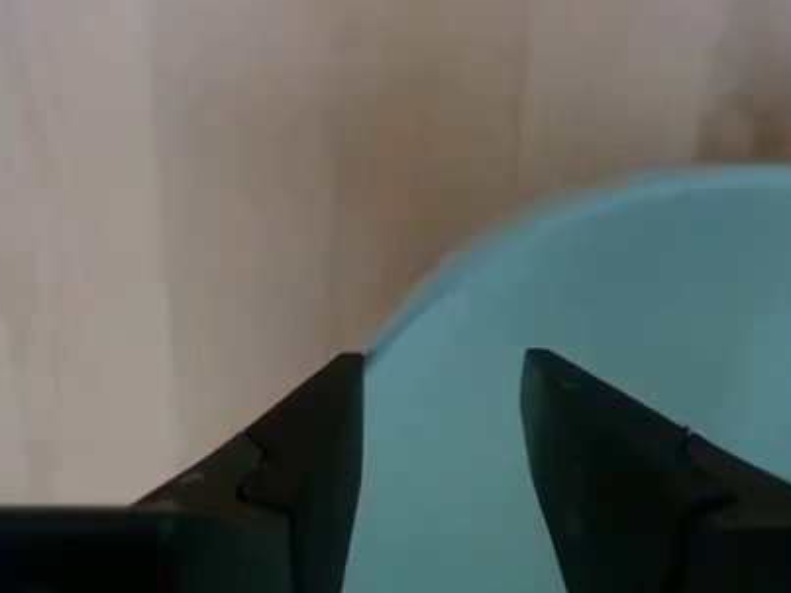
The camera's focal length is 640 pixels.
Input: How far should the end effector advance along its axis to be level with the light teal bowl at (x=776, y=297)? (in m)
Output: 0.032m
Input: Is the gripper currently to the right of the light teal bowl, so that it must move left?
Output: no
